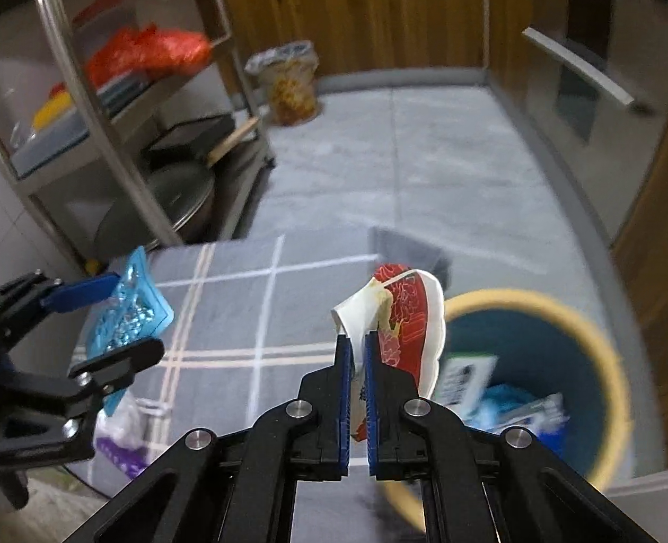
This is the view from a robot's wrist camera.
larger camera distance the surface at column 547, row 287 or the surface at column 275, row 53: surface at column 275, row 53
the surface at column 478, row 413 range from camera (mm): 386
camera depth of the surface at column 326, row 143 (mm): 1075
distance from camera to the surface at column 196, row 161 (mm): 717
